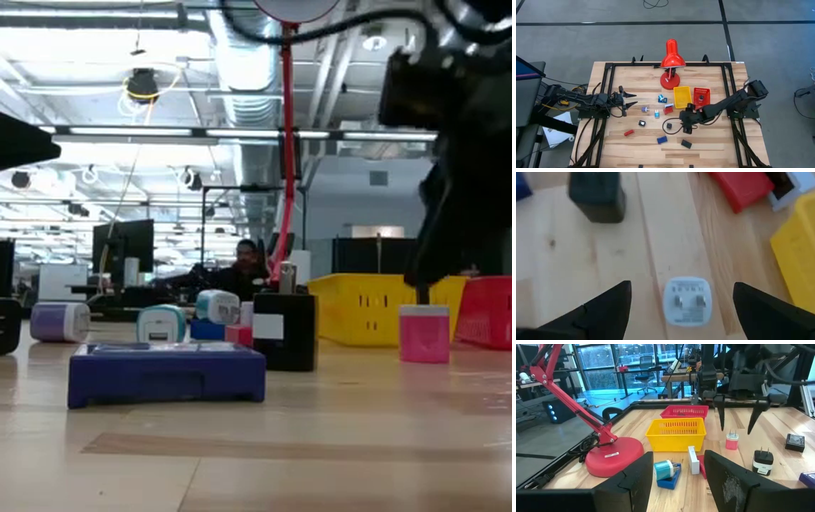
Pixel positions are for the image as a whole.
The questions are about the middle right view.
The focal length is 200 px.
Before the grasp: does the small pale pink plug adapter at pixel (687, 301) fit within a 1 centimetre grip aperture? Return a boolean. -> False
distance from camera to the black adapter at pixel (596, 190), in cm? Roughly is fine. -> 13 centimetres, roughly.
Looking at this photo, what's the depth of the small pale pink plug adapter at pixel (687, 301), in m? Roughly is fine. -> Roughly 0.12 metres from the viewpoint.
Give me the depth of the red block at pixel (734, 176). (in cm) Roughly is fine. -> I'd say 16 centimetres.
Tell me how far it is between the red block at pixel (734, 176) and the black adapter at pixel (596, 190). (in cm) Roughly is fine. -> About 11 centimetres apart.
